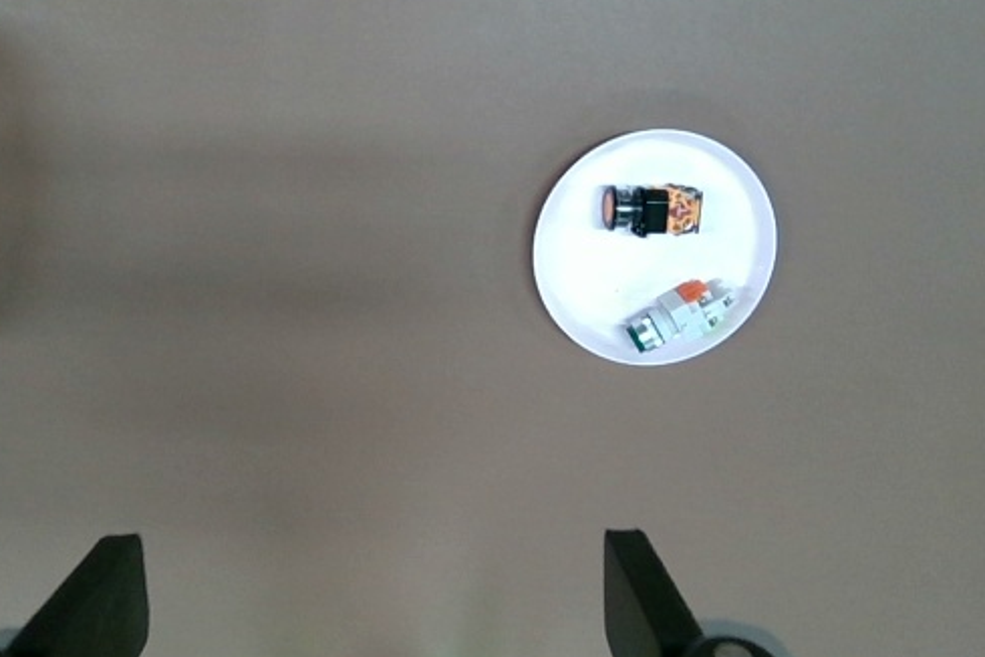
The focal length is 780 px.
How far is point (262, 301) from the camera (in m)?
0.628
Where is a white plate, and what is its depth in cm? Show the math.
Location: (597, 275)
Endpoints: (568, 334), (743, 159)
Span in pixels = sqrt((743 - 568)^2 + (334 - 159)^2) = 247 px
Real span ≈ 18.6 cm
Distance from the camera = focal length * real span / span in pixels = 780 * 18.6 / 247 = 58.7 cm
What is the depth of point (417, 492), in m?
0.666
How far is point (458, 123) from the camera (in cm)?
59.0
